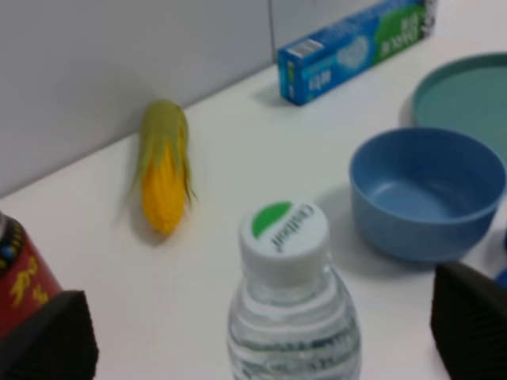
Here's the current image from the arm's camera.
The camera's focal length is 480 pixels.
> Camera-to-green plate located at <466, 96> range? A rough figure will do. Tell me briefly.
Depth: 20 inches.
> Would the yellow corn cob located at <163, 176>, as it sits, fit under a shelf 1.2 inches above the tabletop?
No.
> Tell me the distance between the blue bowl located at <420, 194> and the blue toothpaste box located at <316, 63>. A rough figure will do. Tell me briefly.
I get 8 inches.
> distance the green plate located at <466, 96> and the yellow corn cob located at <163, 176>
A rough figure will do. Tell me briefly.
Roughly 13 inches in a straight line.
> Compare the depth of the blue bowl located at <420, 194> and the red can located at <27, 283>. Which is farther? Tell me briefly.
The blue bowl, by depth.
